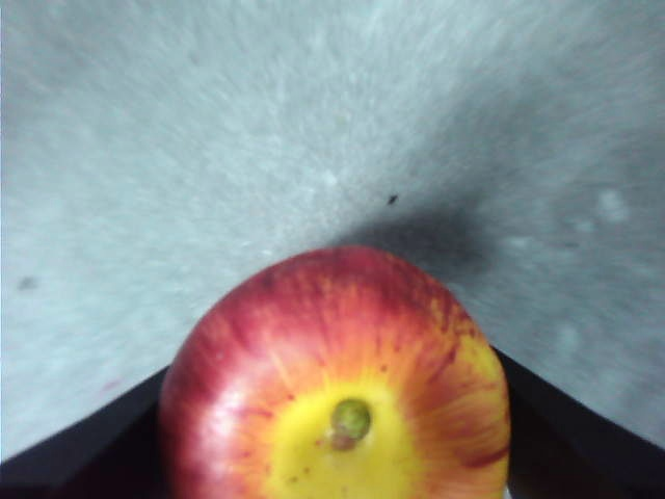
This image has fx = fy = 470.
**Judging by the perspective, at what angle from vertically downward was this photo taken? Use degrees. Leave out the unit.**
4

